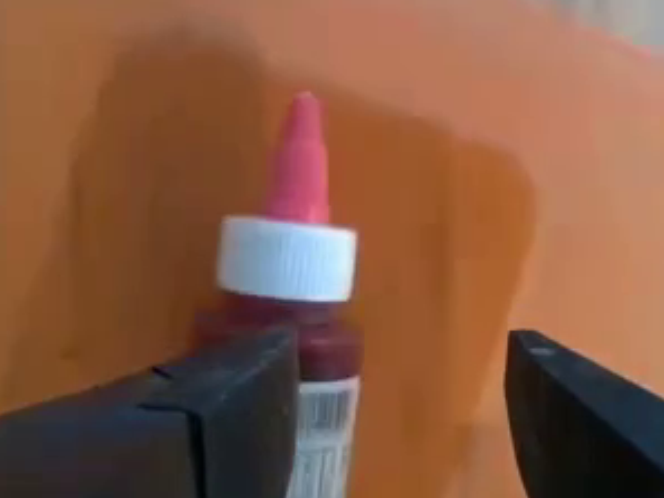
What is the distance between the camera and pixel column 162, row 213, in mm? 159 mm.
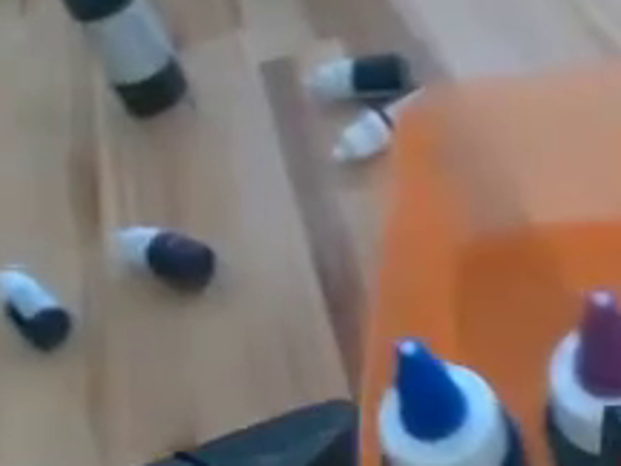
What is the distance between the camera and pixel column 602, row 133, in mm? 315 mm.
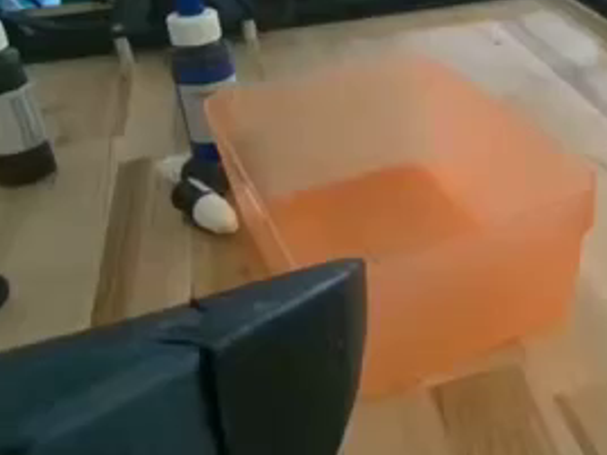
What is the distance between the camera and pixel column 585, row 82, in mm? 497 mm.
